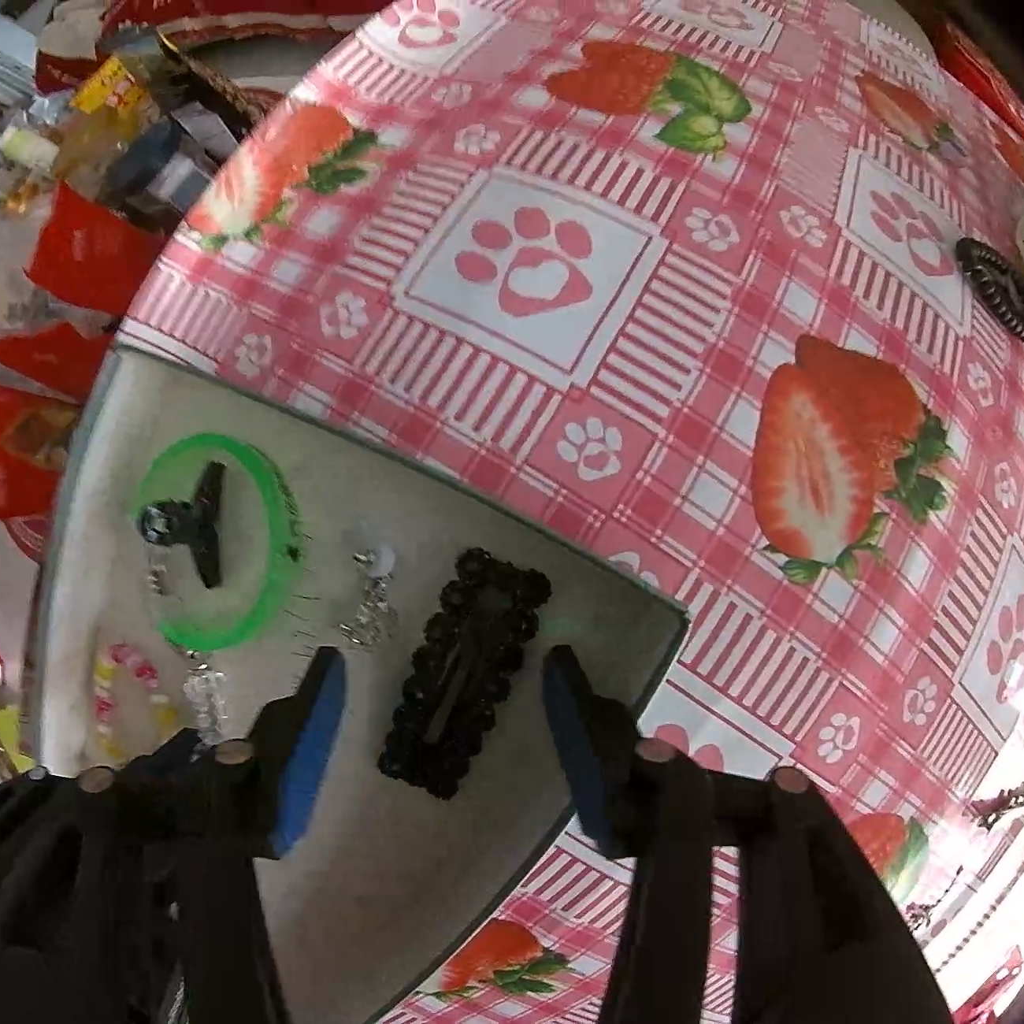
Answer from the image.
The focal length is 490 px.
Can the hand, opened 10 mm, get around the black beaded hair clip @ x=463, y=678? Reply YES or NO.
NO

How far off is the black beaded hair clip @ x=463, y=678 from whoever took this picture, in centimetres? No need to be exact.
Roughly 14 cm

